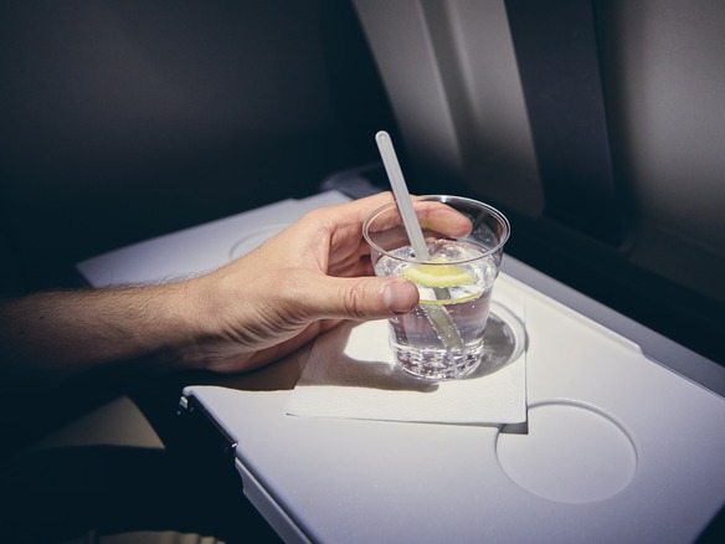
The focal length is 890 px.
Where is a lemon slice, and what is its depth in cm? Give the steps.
Pixel: (438, 275)
Endpoints: (400, 272), (476, 278)
Span in the image = √((476 − 400)² + (278 − 272)²) = 76 px
Real span ≈ 4.0 cm
Distance = focal length × real span ÷ span in the image = 890 × 4.0 ÷ 76 = 46.8 cm
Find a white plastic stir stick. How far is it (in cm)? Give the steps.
Pixel: (416, 242)
Endpoints: (381, 131), (453, 347)
Span in the image = √((453 − 381)² + (347 − 131)²) = 228 px
Real span ≈ 12.4 cm
Distance = focal length × real span ÷ span in the image = 890 × 12.4 ÷ 228 = 48.4 cm
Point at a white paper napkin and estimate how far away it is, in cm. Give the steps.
Pixel: (407, 398)
Endpoints: (296, 388), (524, 363)
Span in the image = √((524 − 296)² + (388 − 363)²) = 229 px
Real span ≈ 12.2 cm
Distance = focal length × real span ÷ span in the image = 890 × 12.2 ÷ 229 = 47.4 cm
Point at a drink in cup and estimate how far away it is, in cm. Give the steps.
Pixel: (441, 286)
Endpoints: (440, 379), (442, 195)
Span in the image = √((442 − 440)² + (379 − 195)²) = 184 px
Real span ≈ 9.8 cm
Distance = focal length × real span ÷ span in the image = 890 × 9.8 ÷ 184 = 47.4 cm
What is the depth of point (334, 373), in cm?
48.4
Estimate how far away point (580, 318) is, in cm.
51.3
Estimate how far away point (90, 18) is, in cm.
59.1
